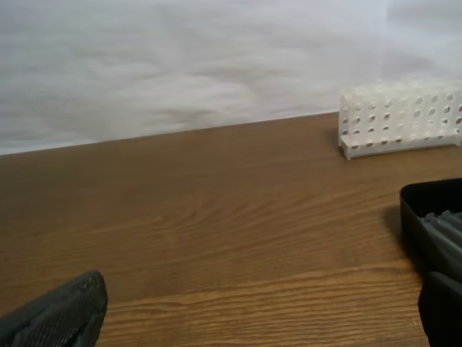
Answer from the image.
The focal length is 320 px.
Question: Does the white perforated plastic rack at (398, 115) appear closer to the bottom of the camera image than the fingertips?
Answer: No.

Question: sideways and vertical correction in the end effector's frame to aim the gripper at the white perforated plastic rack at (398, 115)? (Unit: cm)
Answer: Right 18 centimetres, down 5 centimetres.

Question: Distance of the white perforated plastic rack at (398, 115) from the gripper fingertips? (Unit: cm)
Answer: 42 centimetres.

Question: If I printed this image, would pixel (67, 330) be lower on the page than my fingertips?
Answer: Yes.

